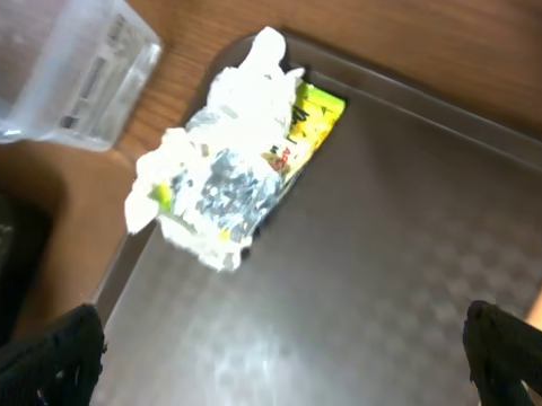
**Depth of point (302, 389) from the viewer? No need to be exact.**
Approximately 26 centimeters.

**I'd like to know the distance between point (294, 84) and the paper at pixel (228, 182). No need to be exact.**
I'd say 8 centimeters.

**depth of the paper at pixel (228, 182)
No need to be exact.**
Roughly 25 centimeters.

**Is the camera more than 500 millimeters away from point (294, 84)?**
No

